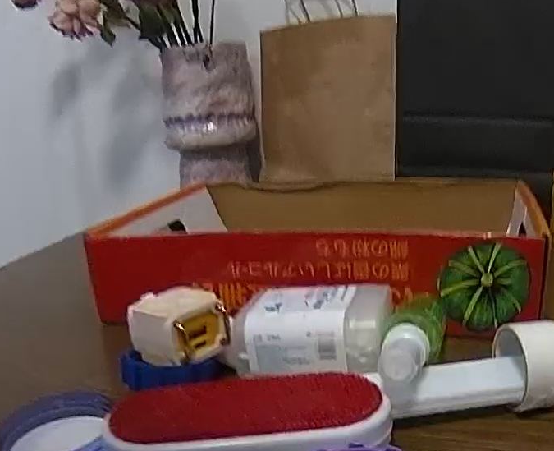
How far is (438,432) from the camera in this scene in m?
0.271

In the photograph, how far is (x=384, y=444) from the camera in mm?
252

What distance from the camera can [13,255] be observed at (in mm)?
1216

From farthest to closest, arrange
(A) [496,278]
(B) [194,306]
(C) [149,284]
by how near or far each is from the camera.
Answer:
(C) [149,284]
(A) [496,278]
(B) [194,306]

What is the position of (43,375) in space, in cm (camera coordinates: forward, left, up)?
(37.7, 15.8, -9.3)

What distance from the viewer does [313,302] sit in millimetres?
339

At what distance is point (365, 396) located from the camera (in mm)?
260

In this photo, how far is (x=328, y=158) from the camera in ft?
2.633

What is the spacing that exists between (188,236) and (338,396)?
0.190 m

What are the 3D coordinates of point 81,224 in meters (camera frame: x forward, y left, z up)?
(1.114, 0.367, 0.012)

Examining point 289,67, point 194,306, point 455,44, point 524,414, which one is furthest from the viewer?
point 289,67

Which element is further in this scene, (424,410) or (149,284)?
(149,284)

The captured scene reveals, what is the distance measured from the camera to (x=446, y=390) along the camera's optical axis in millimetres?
271

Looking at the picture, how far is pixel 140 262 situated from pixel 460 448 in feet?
0.867

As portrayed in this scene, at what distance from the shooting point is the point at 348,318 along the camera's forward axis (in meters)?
0.314

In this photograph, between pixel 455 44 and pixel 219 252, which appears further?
pixel 455 44

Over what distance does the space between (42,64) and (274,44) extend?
494 millimetres

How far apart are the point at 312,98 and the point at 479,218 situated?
32.2 cm

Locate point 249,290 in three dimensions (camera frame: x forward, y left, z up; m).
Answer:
(0.410, 0.019, -0.043)

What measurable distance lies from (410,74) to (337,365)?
1.605ft

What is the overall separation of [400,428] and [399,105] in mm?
515

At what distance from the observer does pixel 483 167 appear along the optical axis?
0.689 metres

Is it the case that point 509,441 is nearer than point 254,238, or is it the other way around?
point 509,441
